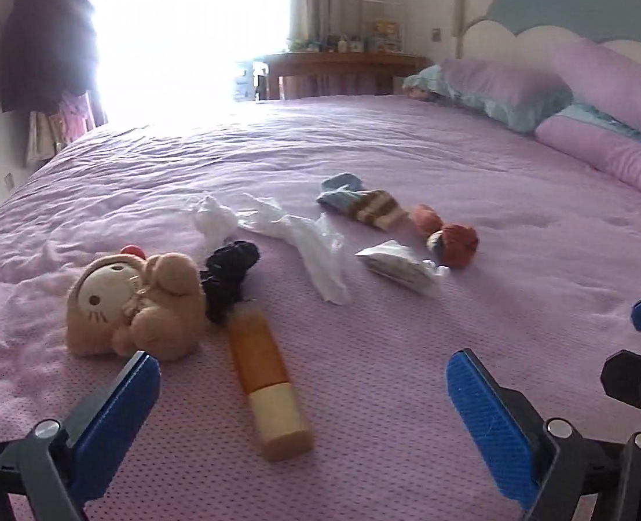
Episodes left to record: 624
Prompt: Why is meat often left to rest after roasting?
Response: Resting lets the juices settle back through the meat, so less runs out when it is cut.

Prompt: For this image, is the spot at <339, 45> less than 300 centimetres away from the camera? Return a boolean.
Response: true

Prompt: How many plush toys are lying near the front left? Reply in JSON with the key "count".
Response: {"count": 1}

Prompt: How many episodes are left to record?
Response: There are 624 episodes left to record.

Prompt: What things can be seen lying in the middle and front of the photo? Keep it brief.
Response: Plush toy, black bunched item, orange and cream tube, crumpled white tissues, white packet, striped and rust rolled fabric items.

Prompt: How far from the camera would you say the bed at <359, 447> is? Give it in centimeters. Reply in plain English.
Response: It's roughly 18.6 centimetres from the lens.

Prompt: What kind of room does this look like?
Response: A bedroom.

